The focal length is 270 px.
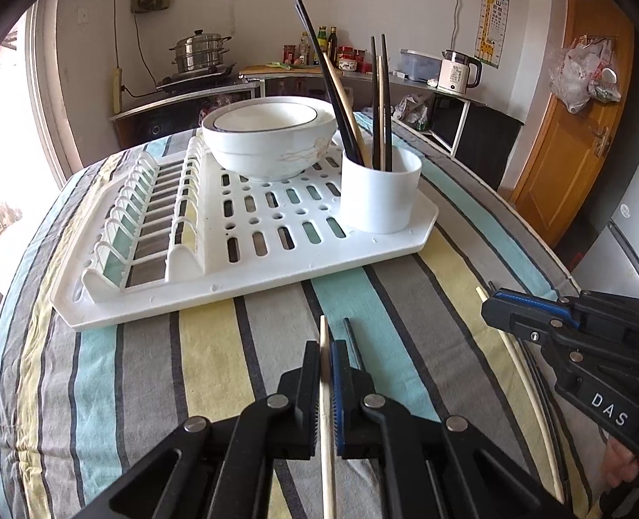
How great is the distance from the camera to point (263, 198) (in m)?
0.25

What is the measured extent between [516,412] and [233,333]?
197 millimetres

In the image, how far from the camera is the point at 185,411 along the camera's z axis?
11.8 cm

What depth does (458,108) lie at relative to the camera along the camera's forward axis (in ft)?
3.54

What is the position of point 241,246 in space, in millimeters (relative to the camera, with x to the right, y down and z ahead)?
(-60, -10, 200)

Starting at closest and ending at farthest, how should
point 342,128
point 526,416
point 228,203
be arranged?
point 526,416 < point 342,128 < point 228,203

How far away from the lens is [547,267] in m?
0.22

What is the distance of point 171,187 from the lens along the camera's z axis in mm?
265

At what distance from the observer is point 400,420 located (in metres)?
0.06

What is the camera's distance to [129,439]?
9.8 cm

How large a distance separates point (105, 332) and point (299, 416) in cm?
17.1

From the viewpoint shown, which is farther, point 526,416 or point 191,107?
point 191,107

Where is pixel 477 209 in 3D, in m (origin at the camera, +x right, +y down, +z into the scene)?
(0.188, -0.063, 0.274)

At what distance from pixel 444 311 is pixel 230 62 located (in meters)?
1.47

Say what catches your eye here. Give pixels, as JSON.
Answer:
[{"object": "pale chopstick", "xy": [327, 419]}]

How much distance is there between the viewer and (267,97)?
29.1cm

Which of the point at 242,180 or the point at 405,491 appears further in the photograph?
the point at 242,180

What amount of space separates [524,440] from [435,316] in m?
0.12
